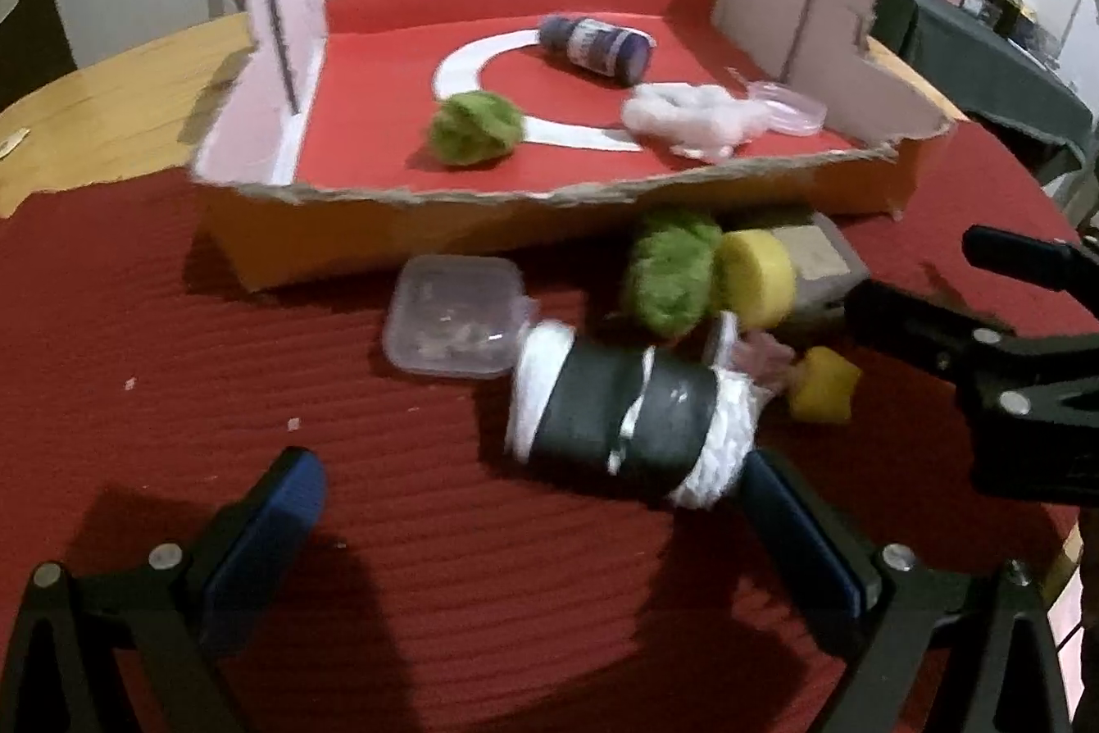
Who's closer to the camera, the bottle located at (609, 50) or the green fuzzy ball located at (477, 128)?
The green fuzzy ball
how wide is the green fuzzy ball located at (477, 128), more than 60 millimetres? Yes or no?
No
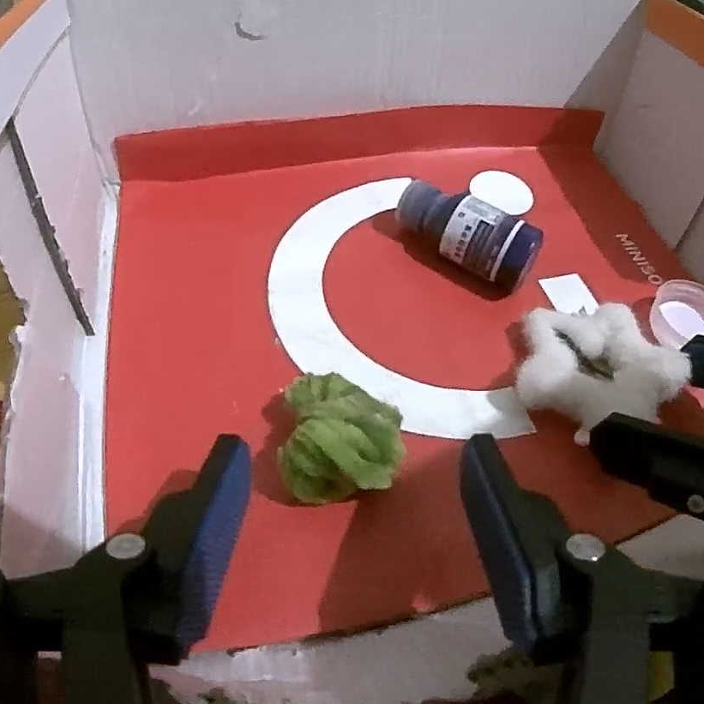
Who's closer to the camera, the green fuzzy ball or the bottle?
The green fuzzy ball
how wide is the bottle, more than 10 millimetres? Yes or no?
Yes
